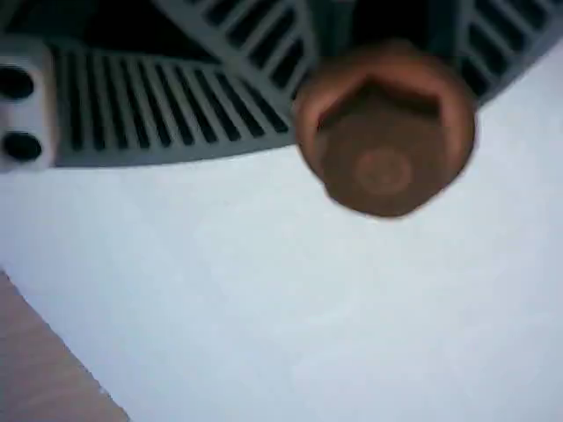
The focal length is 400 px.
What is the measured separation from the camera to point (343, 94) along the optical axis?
7.5 cm

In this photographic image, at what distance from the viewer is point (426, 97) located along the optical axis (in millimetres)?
73

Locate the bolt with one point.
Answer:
[383, 144]
